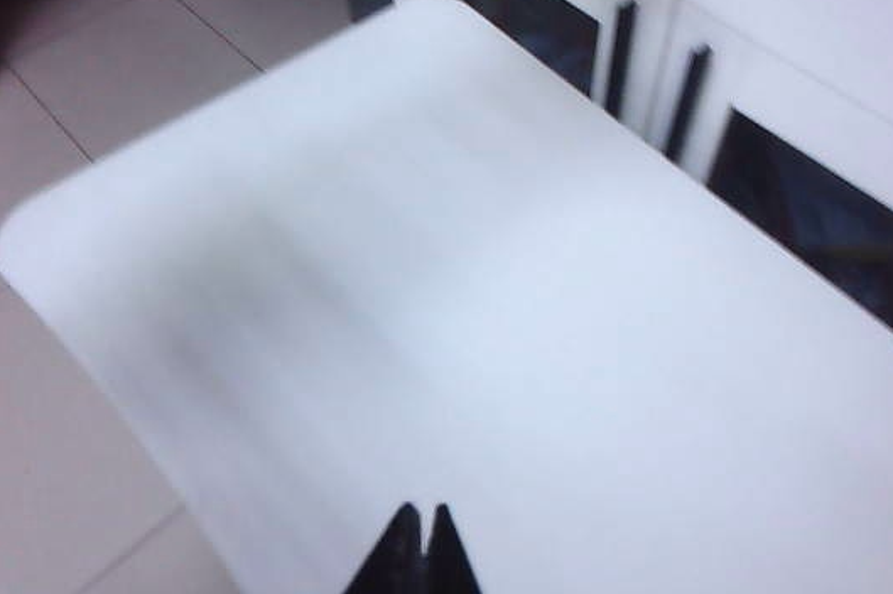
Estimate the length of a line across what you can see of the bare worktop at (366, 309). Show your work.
True size: about 61.1 cm
Edge pixels: (34, 309), (860, 309)
Size in the image = 860 - 34 = 826 px
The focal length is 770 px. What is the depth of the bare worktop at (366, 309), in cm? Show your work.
Distance = focal length * true size / size in the image = 770 * 61.1 / 826 = 57.0 cm
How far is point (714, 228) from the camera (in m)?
0.610
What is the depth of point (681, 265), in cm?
59.1
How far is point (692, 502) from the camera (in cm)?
48.9
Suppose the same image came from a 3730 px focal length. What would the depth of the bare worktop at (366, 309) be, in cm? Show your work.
Distance = focal length * true size / size in the image = 3730 * 61.1 / 826 = 275.9 cm
